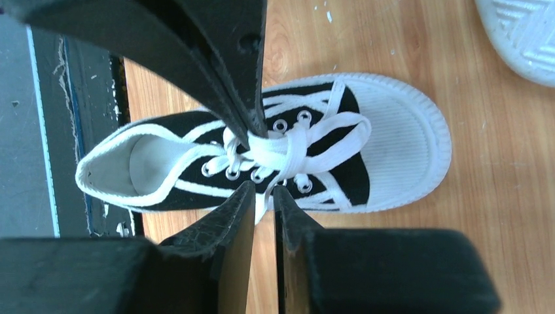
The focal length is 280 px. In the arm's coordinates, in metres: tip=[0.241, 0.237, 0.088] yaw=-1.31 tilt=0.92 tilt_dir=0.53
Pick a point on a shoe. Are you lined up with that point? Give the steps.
Shoe: pixel (193, 169)
Spot straight below the gripper: (276, 185)
Gap right in the image ≈ -0.048 m
Gap up in the image ≈ 0.011 m
Image right, in the arm's axes = (cos(yaw), sin(yaw)) = (cos(-1.31), sin(-1.31)) = (0.258, -0.966)
Image up, in the arm's axes = (-sin(yaw), cos(yaw)) = (0.966, 0.258)
Move = gap right × image right + gap up × image up = -0.048 × (0.258, -0.966) + 0.011 × (0.966, 0.258) = (-0.002, 0.049) m
Goal = tip + move = (0.241, 0.237) + (-0.002, 0.049) = (0.239, 0.286) m
Length of the move = √((-0.002)² + 0.049²) = 0.049 m
Lined up (within 0.02 m)? 0.049 ≥ 0.02, so no
